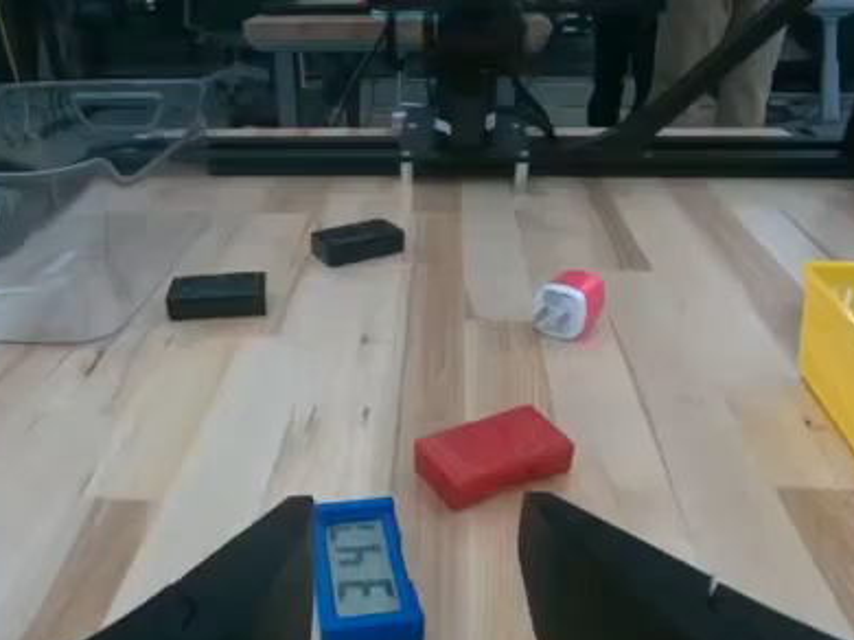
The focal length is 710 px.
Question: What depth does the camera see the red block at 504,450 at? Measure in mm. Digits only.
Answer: 307

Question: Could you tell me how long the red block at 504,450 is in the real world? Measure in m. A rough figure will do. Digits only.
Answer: 0.06

